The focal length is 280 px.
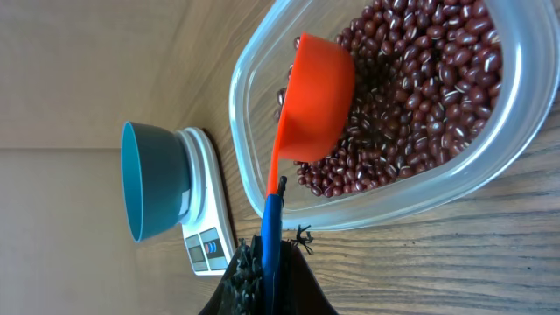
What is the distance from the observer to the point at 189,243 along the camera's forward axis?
1.504ft

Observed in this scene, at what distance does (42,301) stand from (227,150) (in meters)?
0.966

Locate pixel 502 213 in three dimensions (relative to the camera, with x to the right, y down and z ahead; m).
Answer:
(0.110, 0.028, 0.137)

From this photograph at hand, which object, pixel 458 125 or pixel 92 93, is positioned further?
pixel 92 93

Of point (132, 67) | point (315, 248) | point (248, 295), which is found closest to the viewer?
point (248, 295)

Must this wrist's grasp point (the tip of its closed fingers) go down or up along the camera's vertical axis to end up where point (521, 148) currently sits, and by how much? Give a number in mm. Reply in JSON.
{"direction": "up", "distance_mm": 37}

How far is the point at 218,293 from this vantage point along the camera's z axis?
62mm

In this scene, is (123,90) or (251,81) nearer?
(251,81)

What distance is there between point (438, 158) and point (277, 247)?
0.293 feet

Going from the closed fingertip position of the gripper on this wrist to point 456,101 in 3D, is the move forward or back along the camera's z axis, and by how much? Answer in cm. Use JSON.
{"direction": "forward", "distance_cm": 3.0}

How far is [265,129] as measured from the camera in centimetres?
30.0

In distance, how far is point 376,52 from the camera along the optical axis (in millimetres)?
153

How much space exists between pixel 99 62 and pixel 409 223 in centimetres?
64.6

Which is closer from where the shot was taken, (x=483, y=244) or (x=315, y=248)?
(x=483, y=244)

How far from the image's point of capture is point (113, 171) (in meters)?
1.068

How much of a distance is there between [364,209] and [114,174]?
1.155m

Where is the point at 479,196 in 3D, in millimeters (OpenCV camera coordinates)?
(104, 21, 145)

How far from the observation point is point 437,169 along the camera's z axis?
9.4 cm

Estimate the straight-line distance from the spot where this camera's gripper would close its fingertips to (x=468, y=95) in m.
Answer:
0.102

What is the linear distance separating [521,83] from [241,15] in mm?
318

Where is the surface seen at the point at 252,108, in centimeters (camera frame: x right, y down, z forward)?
(-1.8, -3.4, 20.0)

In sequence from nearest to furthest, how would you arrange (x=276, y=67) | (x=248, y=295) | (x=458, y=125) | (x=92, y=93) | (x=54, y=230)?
1. (x=248, y=295)
2. (x=458, y=125)
3. (x=276, y=67)
4. (x=92, y=93)
5. (x=54, y=230)

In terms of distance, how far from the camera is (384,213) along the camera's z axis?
4.40 inches

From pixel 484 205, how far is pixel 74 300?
119.1 centimetres

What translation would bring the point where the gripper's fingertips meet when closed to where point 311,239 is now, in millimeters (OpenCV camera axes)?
(30, 38, 154)

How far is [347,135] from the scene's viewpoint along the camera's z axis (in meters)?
0.171

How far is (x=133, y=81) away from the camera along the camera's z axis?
67.1cm
